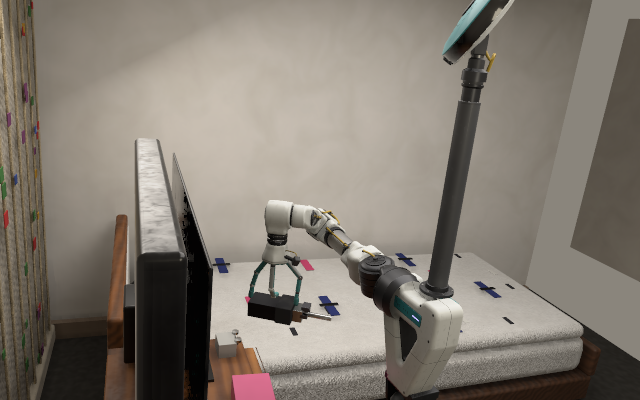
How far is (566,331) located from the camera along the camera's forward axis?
316.8cm

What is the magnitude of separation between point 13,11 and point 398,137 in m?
2.563

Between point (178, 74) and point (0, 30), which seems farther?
point (178, 74)

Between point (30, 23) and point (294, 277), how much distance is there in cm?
217.0

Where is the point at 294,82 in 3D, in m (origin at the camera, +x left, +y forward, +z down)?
(0.175, 3.514, -0.806)

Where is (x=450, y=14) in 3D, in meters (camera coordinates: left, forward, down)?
(-0.954, 3.742, -1.355)

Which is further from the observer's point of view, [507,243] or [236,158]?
[507,243]

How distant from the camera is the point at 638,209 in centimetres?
552.0

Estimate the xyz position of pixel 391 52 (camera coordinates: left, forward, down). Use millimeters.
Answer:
(-514, 3680, -1060)

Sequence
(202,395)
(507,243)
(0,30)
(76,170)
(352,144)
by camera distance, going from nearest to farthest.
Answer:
1. (202,395)
2. (0,30)
3. (76,170)
4. (352,144)
5. (507,243)

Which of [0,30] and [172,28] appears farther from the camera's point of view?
[172,28]

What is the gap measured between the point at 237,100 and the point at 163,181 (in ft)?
7.585

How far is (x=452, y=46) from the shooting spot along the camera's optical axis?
1.116 metres

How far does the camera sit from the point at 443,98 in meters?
3.933

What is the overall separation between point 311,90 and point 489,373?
2.148 meters

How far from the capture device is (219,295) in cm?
311.3

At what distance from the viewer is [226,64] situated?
3331 mm

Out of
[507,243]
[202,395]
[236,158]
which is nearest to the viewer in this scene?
[202,395]

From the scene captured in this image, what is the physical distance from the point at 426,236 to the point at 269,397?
2.814 m

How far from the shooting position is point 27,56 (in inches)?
105.51

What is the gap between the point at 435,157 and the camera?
13.353 feet

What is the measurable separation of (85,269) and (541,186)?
3738mm

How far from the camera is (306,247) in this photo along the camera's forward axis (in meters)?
3.933
